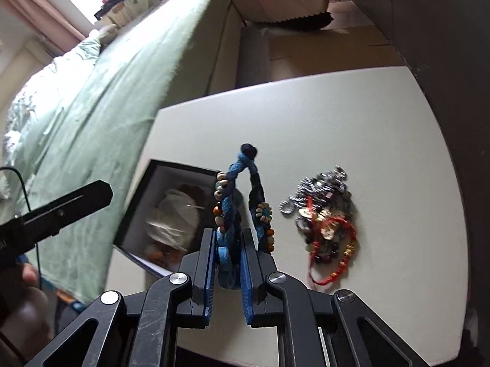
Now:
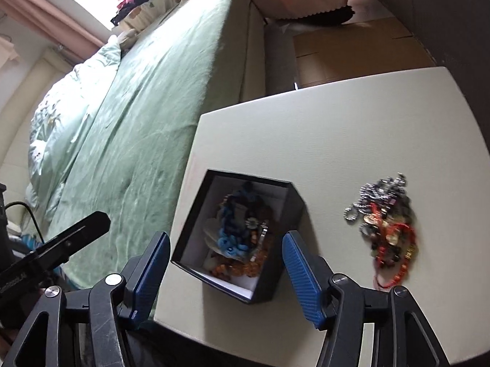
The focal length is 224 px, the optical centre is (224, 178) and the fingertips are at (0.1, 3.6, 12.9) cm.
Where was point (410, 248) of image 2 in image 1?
[350, 244]
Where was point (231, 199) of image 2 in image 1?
[173, 190]
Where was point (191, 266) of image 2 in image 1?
[131, 251]
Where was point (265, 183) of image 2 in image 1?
[204, 173]
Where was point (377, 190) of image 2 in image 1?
[315, 184]
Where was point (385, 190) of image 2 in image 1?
[323, 183]
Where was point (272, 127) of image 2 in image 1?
[220, 122]
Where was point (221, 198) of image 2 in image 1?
[163, 188]
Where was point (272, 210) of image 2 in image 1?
[210, 200]
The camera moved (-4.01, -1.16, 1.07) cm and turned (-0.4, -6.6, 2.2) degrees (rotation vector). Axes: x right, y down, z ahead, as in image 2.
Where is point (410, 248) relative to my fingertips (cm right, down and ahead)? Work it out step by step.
Same point in image 1: (350, 244)
Lens distortion: too large to triangulate
Estimated depth ≈ 14.8 cm
Right of the camera ≈ 17.5 cm
Down from the camera ≈ 6.6 cm
Offset = (right, down, depth) - fingertips = (17.5, 6.6, 14.8) - (0.1, 3.6, 12.9) = (17.4, 3.0, 1.9) cm
Between the fingers? no
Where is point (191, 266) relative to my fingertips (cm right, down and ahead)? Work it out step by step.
Same point in image 1: (131, 251)
Lens distortion: too large to triangulate
Estimated depth ≈ 23.9 cm
Right of the camera ≈ -3.8 cm
Down from the camera ≈ 10.1 cm
Offset = (right, down, depth) - fingertips = (-3.8, 10.1, 23.9) - (0.1, 3.6, 12.9) = (-3.9, 6.5, 11.0) cm
Between the fingers? no
